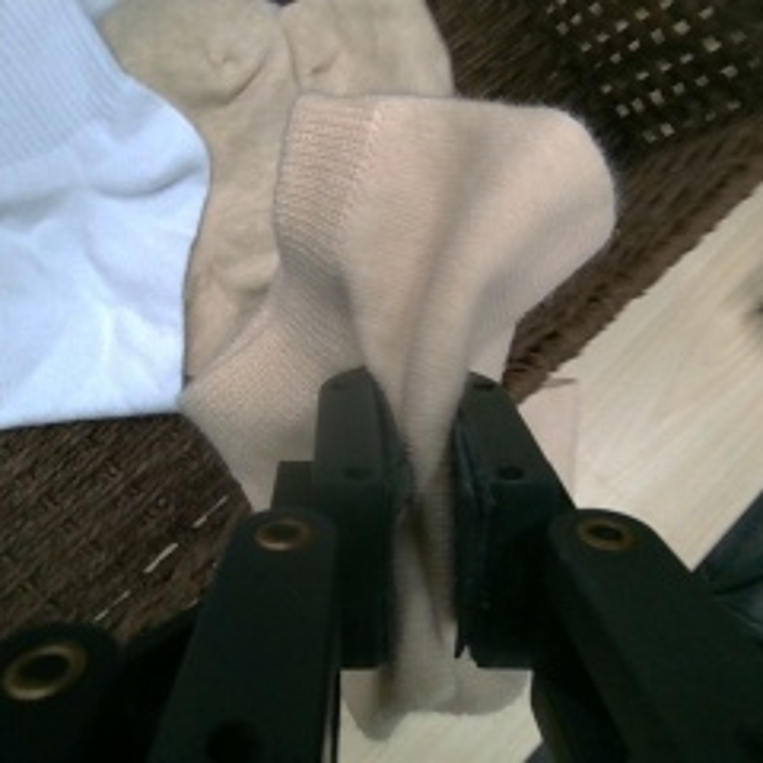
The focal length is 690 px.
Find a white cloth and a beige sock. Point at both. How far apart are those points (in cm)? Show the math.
White cloth: at (74, 157), depth ~ 24.4 cm
Beige sock: at (367, 42), depth ~ 26.0 cm
Difference in the image plane ~ 11.5 cm
Depth difference = 26.0 - 24.4 = 1.6 cm
Straight-line distance = sqrt(difference in the image plane**2 + depth difference**2) = sqrt(11.5**2 + 1.6**2) = 11.6 cm
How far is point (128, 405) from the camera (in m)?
0.26
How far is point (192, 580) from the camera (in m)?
0.27
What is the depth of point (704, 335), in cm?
33.9
